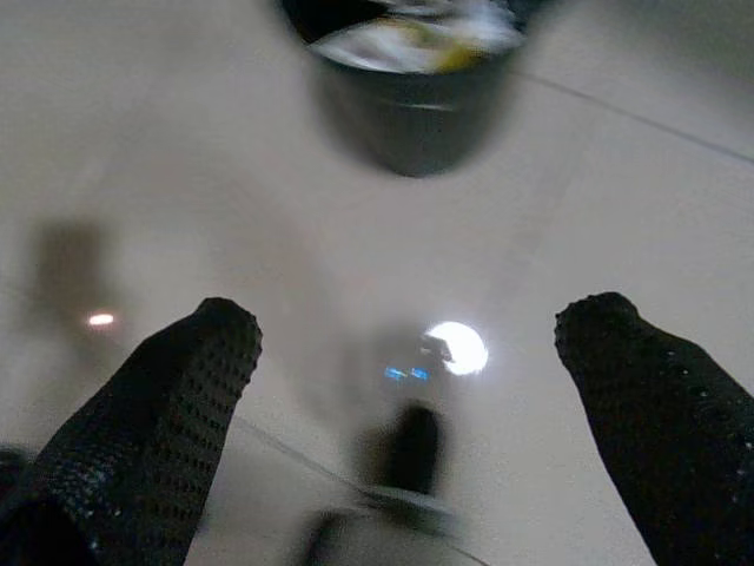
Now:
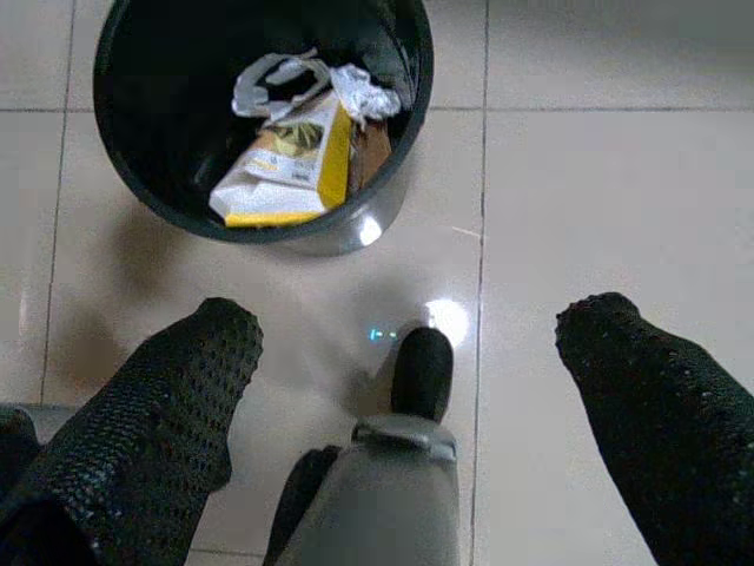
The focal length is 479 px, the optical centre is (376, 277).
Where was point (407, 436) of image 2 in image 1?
moved
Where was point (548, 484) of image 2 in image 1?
[505, 442]
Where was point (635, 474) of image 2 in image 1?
on the gripper
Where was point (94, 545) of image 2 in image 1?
on the gripper
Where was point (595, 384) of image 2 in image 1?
on the gripper
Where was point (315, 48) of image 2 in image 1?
out of view
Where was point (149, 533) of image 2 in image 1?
on the gripper
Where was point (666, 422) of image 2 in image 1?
on the gripper
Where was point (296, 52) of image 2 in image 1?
out of view
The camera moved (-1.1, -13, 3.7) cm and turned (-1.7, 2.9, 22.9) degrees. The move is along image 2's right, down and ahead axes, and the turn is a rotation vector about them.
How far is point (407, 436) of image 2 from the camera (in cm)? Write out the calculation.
Match in image 1: it moved, so can't triangulate
Depth by eye ≈ 25.3 cm
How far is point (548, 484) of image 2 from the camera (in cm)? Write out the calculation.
Match in image 1: (505, 442)
Lens distortion: small
Without the rotation = (505, 442) rotated by (1.7, -2.9, -22.9) degrees = (529, 367)
Disparity in y = 367 - 484 = -117 px
Pixels from centre = 367 - 277 = 90 px
Depth = (focal length * move down - pixels from centre * move ahead) / disparity = (479 * (-13) - 90 * 3.7) / (-117) = (-6227 - 333) / (-117) = -6560 / (-117) = 56.1 cm
